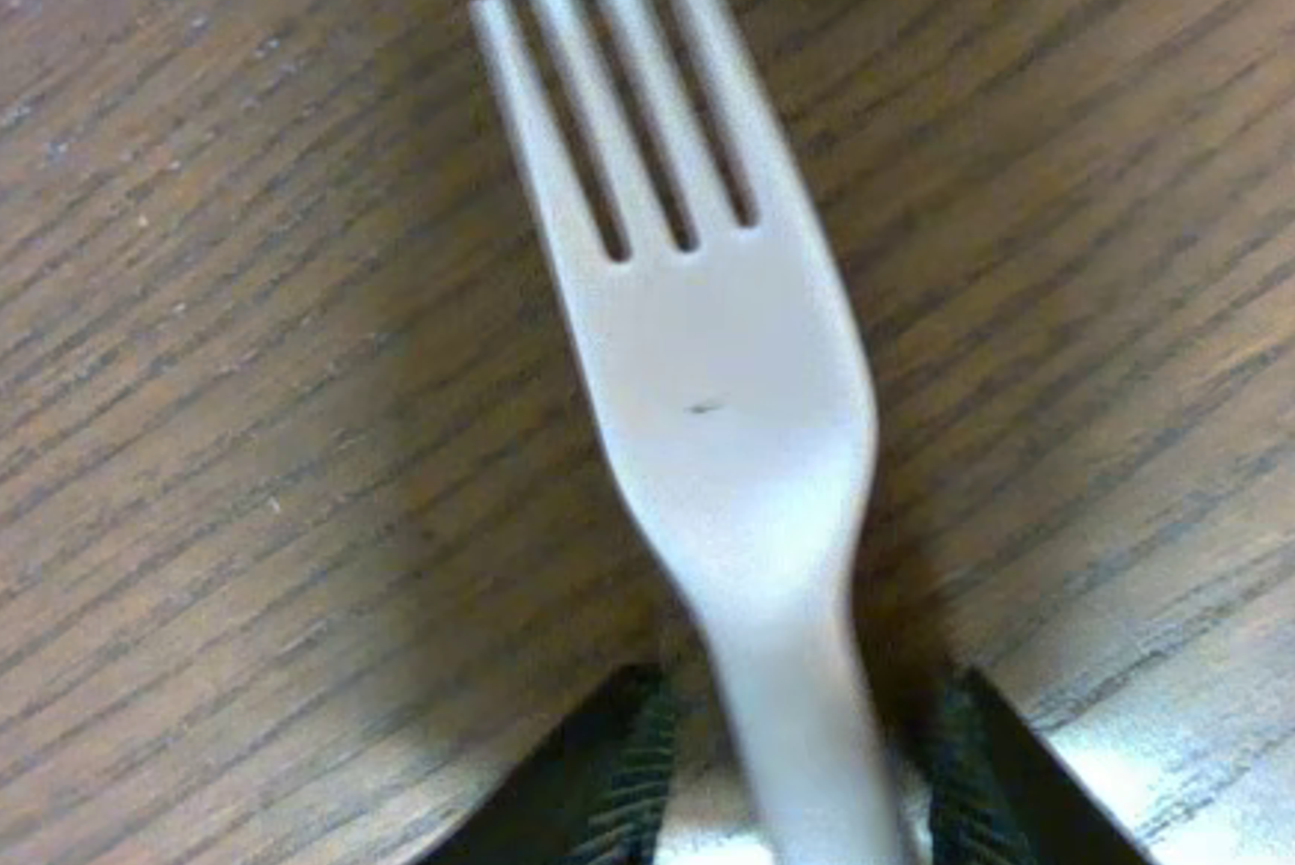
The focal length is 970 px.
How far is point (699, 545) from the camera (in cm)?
8.0
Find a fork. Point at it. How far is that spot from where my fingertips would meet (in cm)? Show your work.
Where the fingertips would meet: at (791, 742), depth ≈ 9.5 cm
Fork: at (705, 316), depth ≈ 8.2 cm
Forward = object depth - fingertip depth = 8.2 - 9.5 = -1.3 cm
Right of the fingertips ≈ -0.7 cm
Down from the fingertips ≈ -4.1 cm
Distance = √(forward² + right² + down²) = √((-1.3)² + (-0.7)² + (-4.1)²) = 4.4 cm
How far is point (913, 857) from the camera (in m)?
0.092
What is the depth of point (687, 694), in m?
0.098
